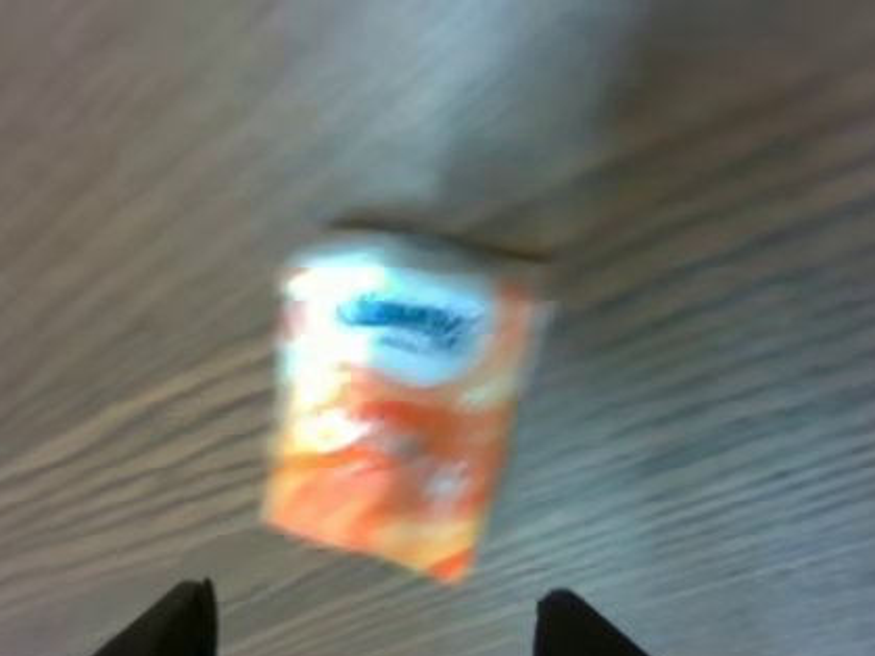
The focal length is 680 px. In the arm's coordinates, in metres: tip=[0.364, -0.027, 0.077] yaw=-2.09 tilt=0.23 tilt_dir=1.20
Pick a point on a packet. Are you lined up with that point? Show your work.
Packet: at (399, 402)
Where the gripper would land: (439, 426)
Error right in the image ≈ -0.009 m
Error up in the image ≈ 0.005 m
Image right, in the arm's axes = (cos(yaw), sin(yaw)) = (cos(-2.09), sin(-2.09)) = (-0.496, -0.868)
Image up, in the arm's axes = (-sin(yaw), cos(yaw)) = (0.868, -0.496)
Move = error right × image right + error up × image up = -0.009 × (-0.496, -0.868) + 0.005 × (0.868, -0.496) = (0.009, 0.005) m
New position = tip + move = (0.364, -0.027) + (0.009, 0.005) = (0.373, -0.022) m
Length of the move = √(0.009² + 0.005²) = 0.010 m
Lined up (within 0.02 m)? 0.010 < 0.02, so yes
